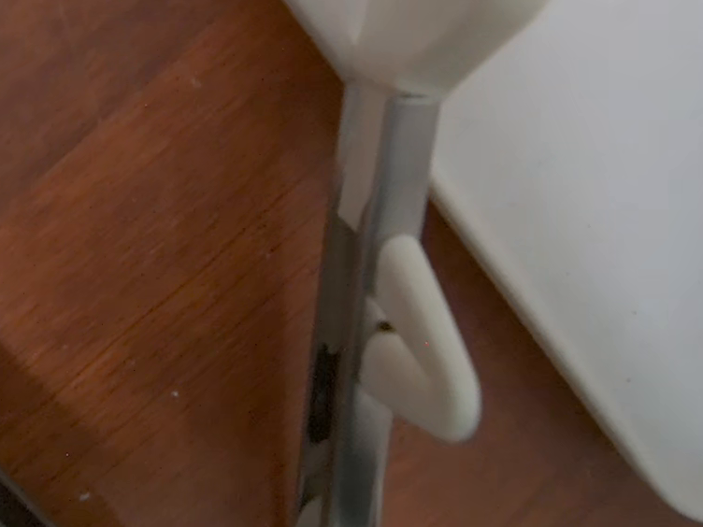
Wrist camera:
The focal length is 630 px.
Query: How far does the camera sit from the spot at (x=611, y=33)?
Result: Close to 12.8 centimetres.
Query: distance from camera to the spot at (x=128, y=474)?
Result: 10.8 centimetres or so.
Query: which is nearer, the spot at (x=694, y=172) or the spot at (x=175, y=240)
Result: It's the spot at (x=175, y=240).
